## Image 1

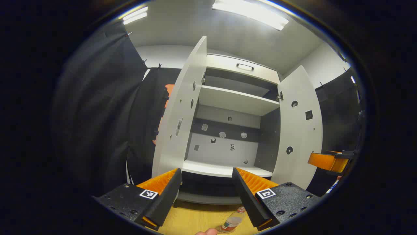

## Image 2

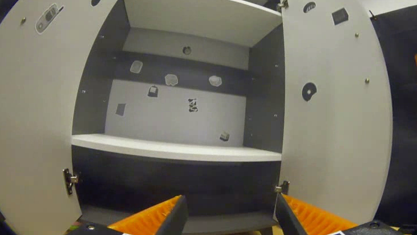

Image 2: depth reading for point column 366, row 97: 7.9in
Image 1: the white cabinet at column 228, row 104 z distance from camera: 26.8in
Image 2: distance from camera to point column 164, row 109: 24.5in
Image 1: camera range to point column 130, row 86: 28.2in
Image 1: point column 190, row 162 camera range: 23.4in
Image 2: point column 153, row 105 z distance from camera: 24.1in
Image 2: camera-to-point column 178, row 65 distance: 24.7in
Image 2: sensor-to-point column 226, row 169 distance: 24.7in
